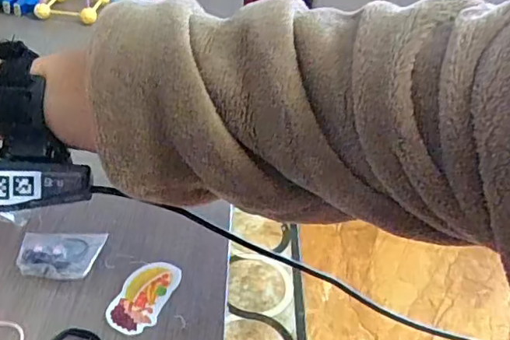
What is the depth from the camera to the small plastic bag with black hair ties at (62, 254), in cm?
39.1
